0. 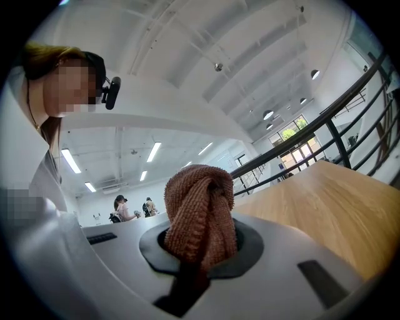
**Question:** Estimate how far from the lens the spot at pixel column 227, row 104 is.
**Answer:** 3.98 m

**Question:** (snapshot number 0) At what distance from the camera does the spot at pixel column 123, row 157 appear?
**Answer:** 3.59 m

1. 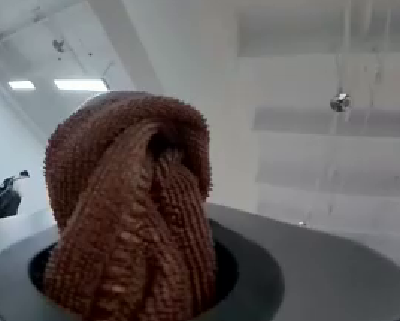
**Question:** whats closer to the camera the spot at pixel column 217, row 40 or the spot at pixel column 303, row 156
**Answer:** the spot at pixel column 217, row 40

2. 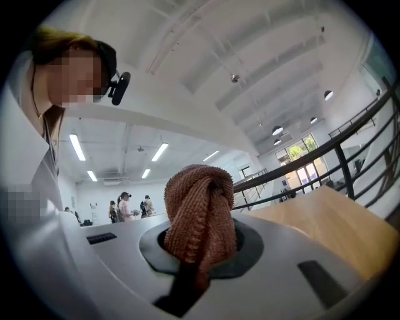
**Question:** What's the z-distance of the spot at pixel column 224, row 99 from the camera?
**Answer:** 3.12 m

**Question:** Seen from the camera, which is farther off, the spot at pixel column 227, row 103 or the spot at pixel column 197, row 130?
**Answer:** the spot at pixel column 227, row 103

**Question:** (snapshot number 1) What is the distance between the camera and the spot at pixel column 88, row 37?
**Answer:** 3.00 m

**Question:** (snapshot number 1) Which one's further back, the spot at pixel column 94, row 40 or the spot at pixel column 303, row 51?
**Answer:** the spot at pixel column 94, row 40

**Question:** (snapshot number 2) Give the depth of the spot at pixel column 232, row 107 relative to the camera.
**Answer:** 3.48 m

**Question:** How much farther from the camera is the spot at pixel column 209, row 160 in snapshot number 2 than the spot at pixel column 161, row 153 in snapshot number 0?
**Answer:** 2.11 m

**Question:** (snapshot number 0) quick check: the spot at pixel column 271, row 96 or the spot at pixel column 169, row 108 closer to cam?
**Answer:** the spot at pixel column 169, row 108

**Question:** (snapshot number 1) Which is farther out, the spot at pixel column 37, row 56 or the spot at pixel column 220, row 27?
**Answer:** the spot at pixel column 37, row 56

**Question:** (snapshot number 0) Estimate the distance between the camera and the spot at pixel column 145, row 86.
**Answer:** 1.41 m

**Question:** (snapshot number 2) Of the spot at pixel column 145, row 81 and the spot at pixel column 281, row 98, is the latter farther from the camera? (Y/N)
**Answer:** Y

